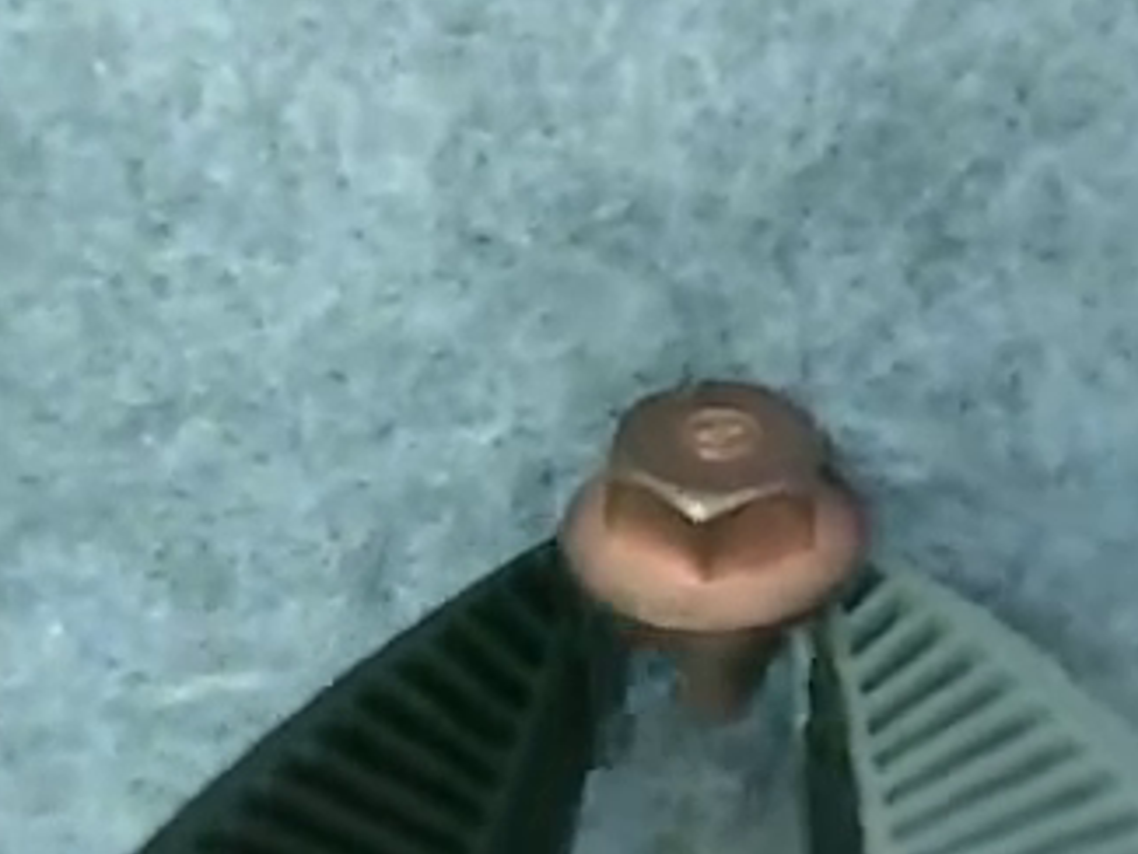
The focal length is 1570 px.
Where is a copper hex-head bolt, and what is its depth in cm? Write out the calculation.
Location: (712, 533)
Edge pixels: (624, 619), (815, 429)
Apparent size = √((815 − 624)² + (619 − 429)²) = 269 px
Physical size ≈ 1.8 cm
Depth = focal length × physical size / apparent size = 1570 × 1.8 / 269 = 10.5 cm
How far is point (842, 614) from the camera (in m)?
0.10
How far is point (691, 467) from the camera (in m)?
0.10
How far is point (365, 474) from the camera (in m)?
0.11
